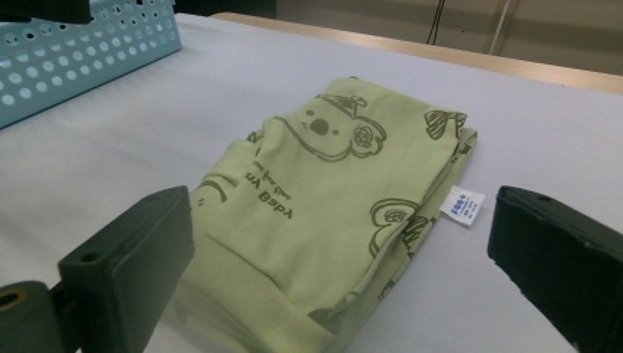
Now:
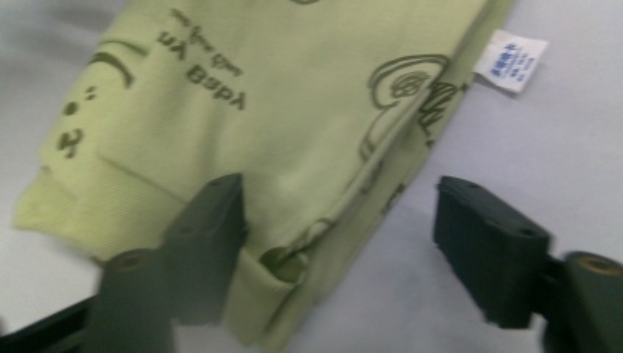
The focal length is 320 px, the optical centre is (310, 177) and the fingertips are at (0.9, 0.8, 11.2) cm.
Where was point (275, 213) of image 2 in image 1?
[318, 284]
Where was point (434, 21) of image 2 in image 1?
[410, 179]
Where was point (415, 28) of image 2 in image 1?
[398, 181]
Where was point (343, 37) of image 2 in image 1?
[354, 183]
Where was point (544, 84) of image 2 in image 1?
[487, 221]
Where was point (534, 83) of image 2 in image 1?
[479, 220]
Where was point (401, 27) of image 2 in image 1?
[390, 179]
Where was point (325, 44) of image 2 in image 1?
[343, 187]
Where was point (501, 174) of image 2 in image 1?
[461, 279]
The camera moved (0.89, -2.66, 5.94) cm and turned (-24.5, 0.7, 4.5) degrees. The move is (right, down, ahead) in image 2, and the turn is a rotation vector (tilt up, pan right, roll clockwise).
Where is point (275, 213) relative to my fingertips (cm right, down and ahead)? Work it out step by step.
Match in image 1: (318, 284)
Lens distortion: small
Corrected for the turn = (318, 284) rotated by (24.5, -0.7, -4.5) degrees = (316, 143)
Shift in y = 143 - 213 = -70 px
Pixels from centre = 143 - 177 = -34 px
Depth = (focal length × move down - pixels from centre × move ahead) / shift = (320 × (-2.66) - (-34) × 5.94) / (-70) = (-851.2 - (-201.96)) / (-70) = -649.24 / (-70) = 9.3 cm
Right of the camera = (x - centre x) × depth / focal length = (275 - 310) × 9.3 / 320 = -1.0 cm
Down from the camera = (y - centre y) × depth / focal length = (213 - 177) × 9.3 / 320 = 1.0 cm
From the fingertips = (right, down, depth) - fingertips = (-1.0, 1.0, 9.3) - (0.9, 0.8, 11.2) = (-1.9, 0.2, -1.9) cm
Between the fingers? yes
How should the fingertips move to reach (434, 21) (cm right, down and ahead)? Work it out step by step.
Match in image 1: (410, 179)
Lens distortion: small
Corrected for the turn = (410, 179) rotated by (24.5, -0.7, -4.5) degrees = (410, 25)
Shift in x = 410 - 434 = -24 px
Pixels from centre = 410 - 310 = 100 px
Depth = (focal length × move right - pixels from centre × move ahead) / shift = (320 × 0.89 - 100 × 5.94) / (-24) = (284.8 - 594) / (-24) = -309.2 / (-24) = 12.9 cm
Right of the camera = (x - centre x) × depth / focal length = (434 - 310) × 12.9 / 320 = 5.0 cm
Down from the camera = (y - centre y) × depth / focal length = (21 - 177) × 12.9 / 320 = -6.3 cm
From the fingertips = (right, down, depth) - fingertips = (5.0, -6.3, 12.9) - (0.9, 0.8, 11.2) = (4.1, -7.1, 1.7) cm
Between the fingers? no
